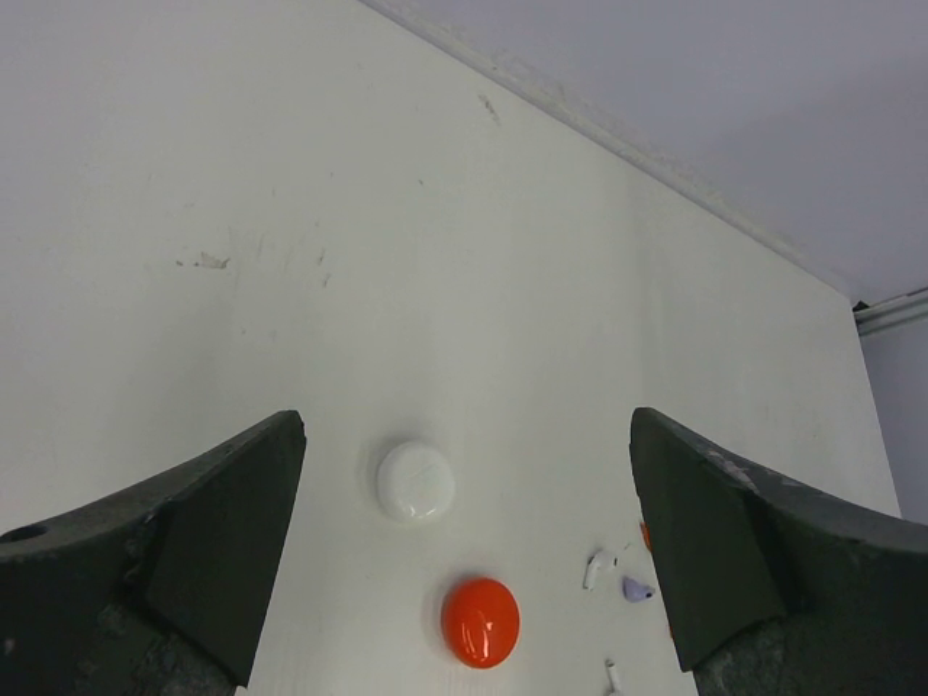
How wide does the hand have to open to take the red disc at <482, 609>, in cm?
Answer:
Around 4.7cm, I'd say.
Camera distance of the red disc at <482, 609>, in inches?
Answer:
The red disc at <482, 609> sits about 12.9in away.
